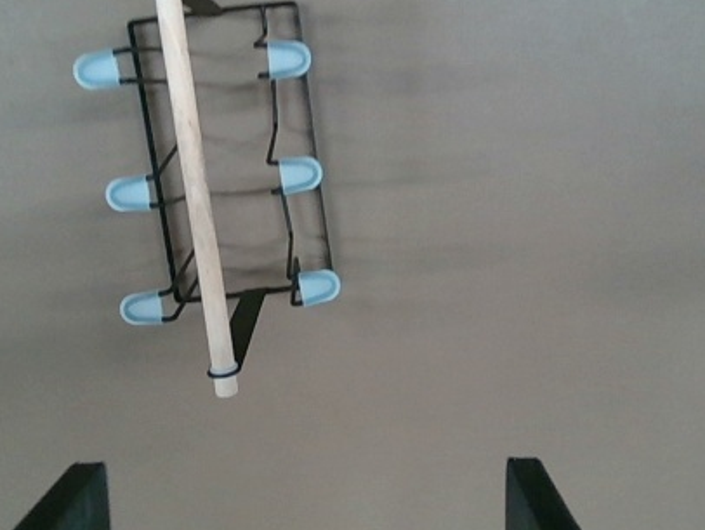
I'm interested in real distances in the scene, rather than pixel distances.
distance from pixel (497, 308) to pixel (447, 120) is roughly 0.165 metres
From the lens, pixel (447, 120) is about 0.532 metres away.
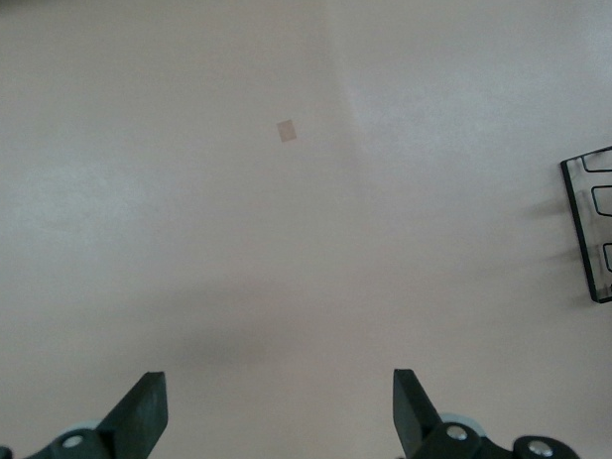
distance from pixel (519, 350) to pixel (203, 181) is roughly 0.556 metres
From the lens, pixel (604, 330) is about 0.589 metres away.
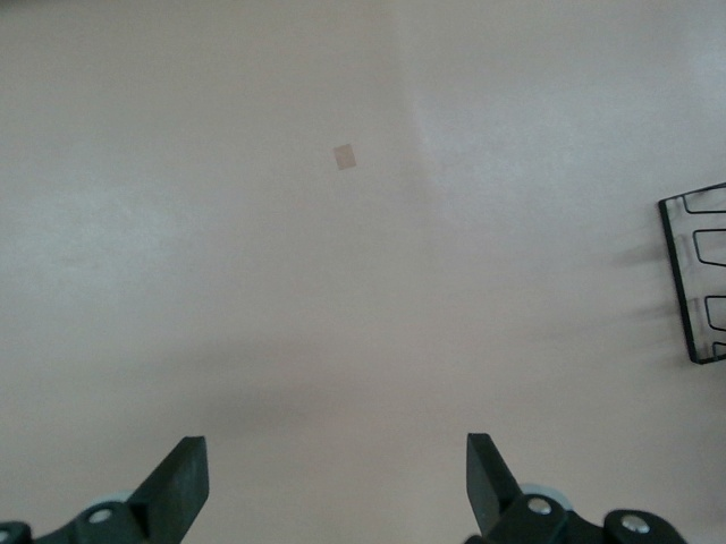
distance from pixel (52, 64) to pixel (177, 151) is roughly 0.192 metres
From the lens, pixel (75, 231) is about 0.578 metres away.
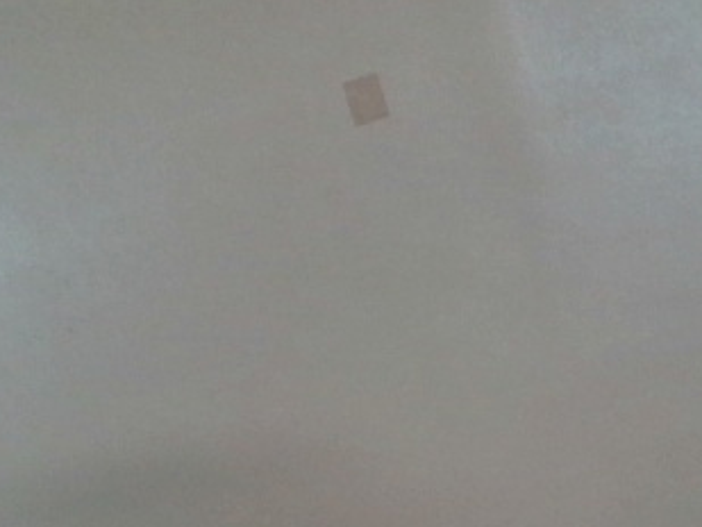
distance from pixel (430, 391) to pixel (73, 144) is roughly 0.288 metres
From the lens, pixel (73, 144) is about 0.603 metres away.
